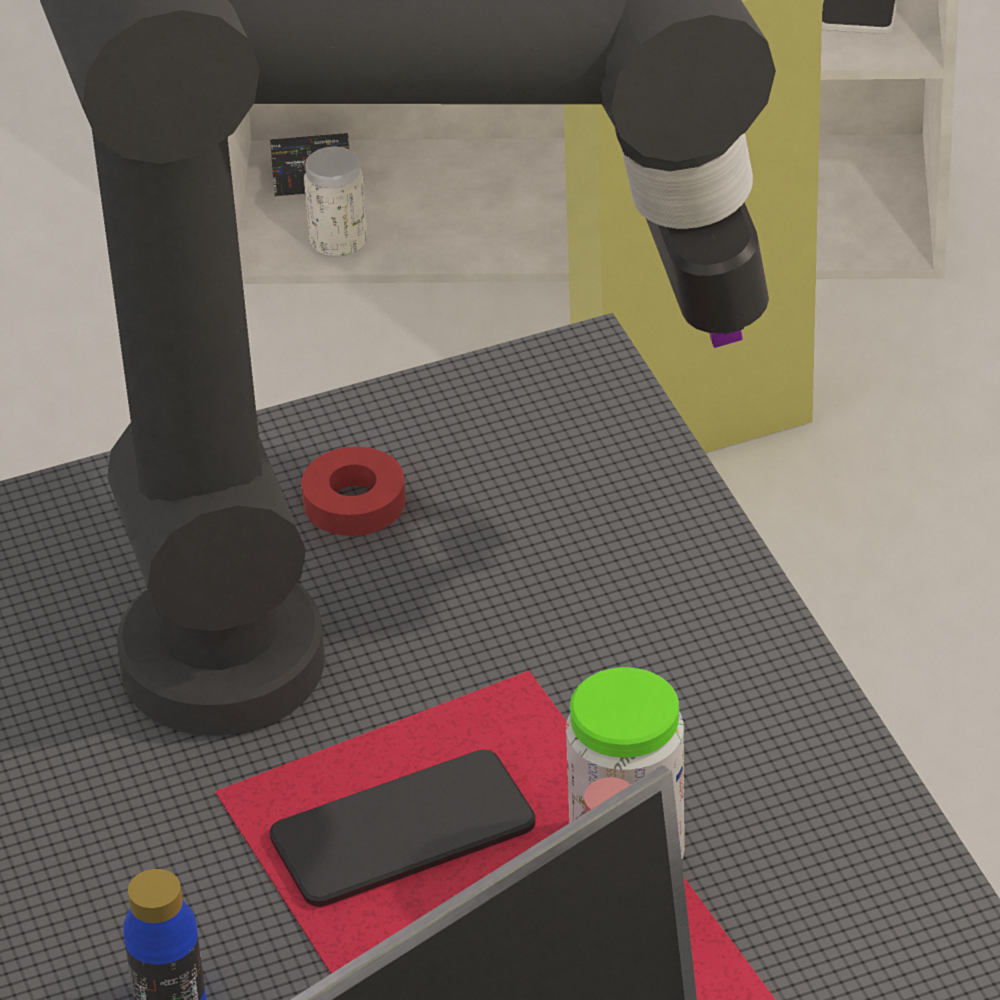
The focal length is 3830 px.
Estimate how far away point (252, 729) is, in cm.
241.1
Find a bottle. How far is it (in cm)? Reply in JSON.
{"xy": [162, 940], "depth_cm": 218.4}
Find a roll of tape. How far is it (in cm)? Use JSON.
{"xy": [353, 508], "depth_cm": 254.2}
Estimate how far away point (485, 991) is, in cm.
203.7
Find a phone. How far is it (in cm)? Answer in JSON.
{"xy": [401, 827], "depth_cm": 233.6}
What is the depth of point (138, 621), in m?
2.445
